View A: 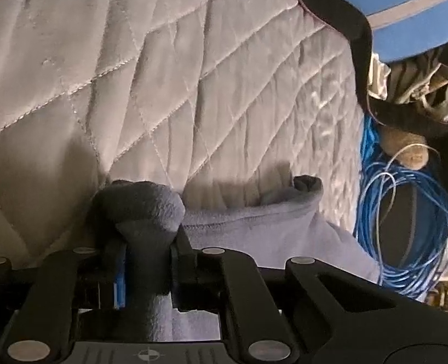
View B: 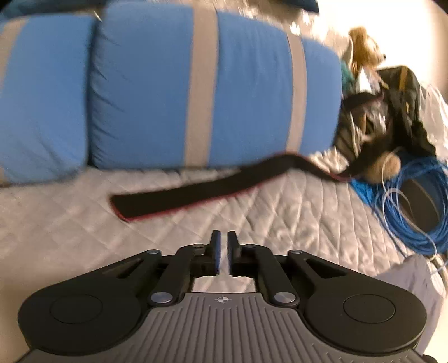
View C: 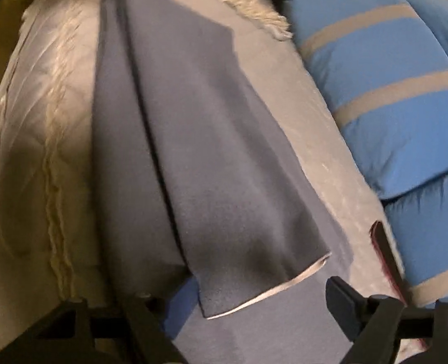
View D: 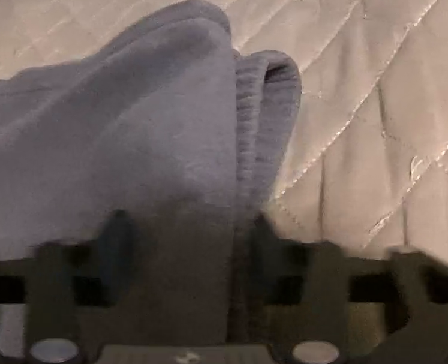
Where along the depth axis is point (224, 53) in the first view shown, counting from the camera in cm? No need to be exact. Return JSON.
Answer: {"answer_cm": 27}
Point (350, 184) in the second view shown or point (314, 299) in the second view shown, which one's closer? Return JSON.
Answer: {"answer": "point (314, 299) in the second view shown"}
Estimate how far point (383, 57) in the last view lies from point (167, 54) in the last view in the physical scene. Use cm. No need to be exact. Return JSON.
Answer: {"answer_cm": 9}
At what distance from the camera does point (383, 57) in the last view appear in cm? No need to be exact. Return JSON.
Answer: {"answer_cm": 17}
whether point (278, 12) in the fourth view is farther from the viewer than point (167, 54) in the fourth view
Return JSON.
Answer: {"answer": true}
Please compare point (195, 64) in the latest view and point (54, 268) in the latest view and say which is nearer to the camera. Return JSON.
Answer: {"answer": "point (54, 268) in the latest view"}
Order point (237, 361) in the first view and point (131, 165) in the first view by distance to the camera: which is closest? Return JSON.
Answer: {"answer": "point (237, 361) in the first view"}
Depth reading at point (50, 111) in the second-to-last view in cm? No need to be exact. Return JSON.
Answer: {"answer_cm": 17}
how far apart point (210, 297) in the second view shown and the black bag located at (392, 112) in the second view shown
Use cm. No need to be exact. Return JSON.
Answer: {"answer_cm": 68}
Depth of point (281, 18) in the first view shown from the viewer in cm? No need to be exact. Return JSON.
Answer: {"answer_cm": 38}
